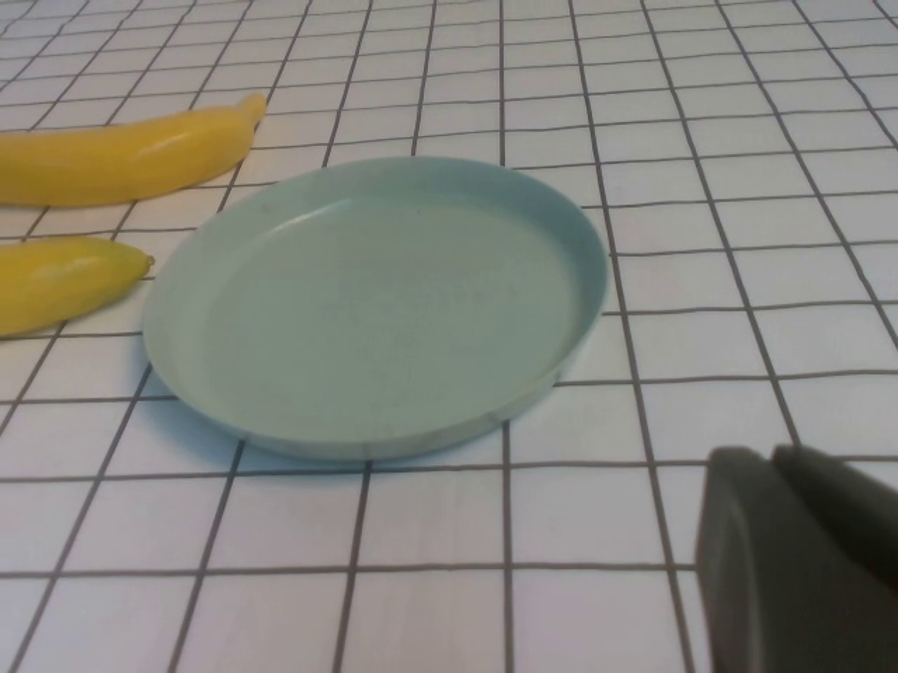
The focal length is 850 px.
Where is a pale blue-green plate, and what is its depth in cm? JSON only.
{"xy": [382, 307], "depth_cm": 36.9}
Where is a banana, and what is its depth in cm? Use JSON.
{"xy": [110, 164], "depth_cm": 44.0}
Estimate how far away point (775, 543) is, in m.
0.080
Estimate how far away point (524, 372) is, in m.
0.329
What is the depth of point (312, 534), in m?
0.283
